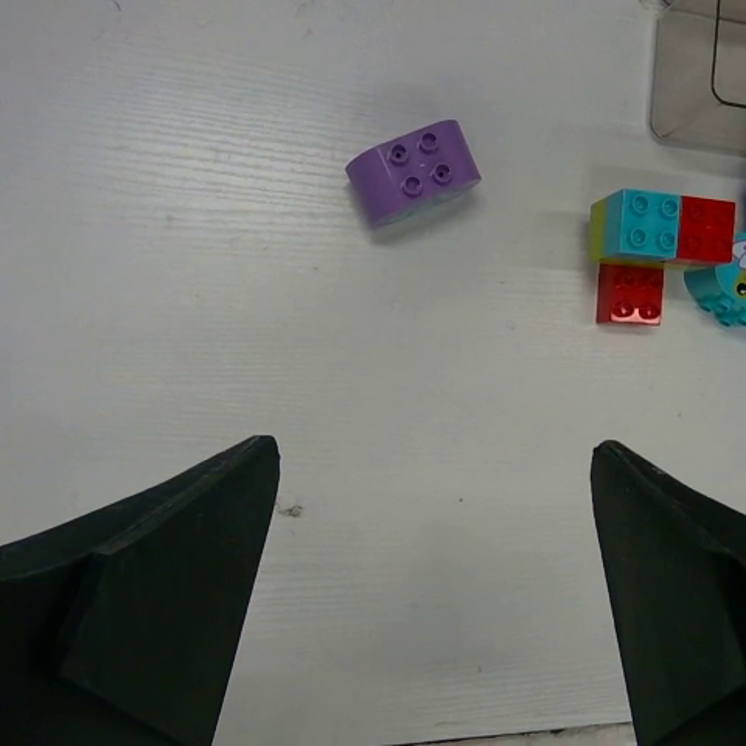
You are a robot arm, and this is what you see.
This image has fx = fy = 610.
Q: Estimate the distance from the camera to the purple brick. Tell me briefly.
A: Estimated at 290 mm.
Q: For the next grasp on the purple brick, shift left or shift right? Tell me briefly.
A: Pretty sure it's left.
